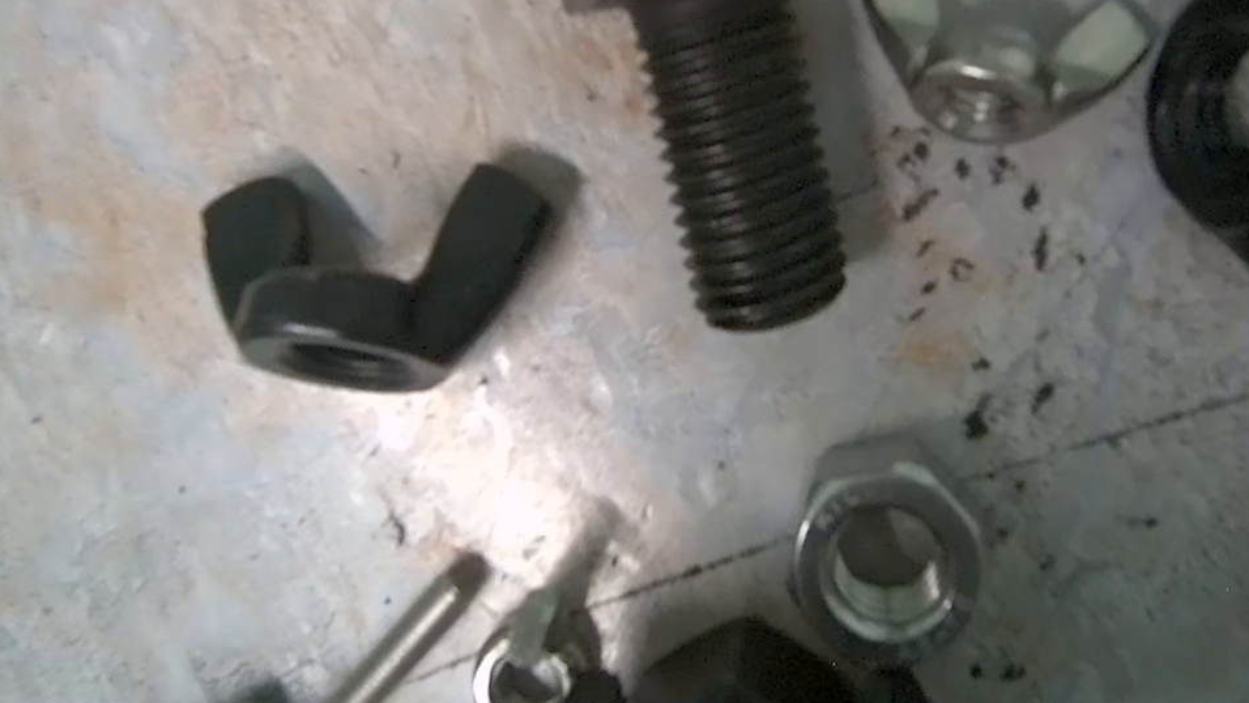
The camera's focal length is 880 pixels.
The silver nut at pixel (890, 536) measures 18 mm across.
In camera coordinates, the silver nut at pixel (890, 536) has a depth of 93 mm.
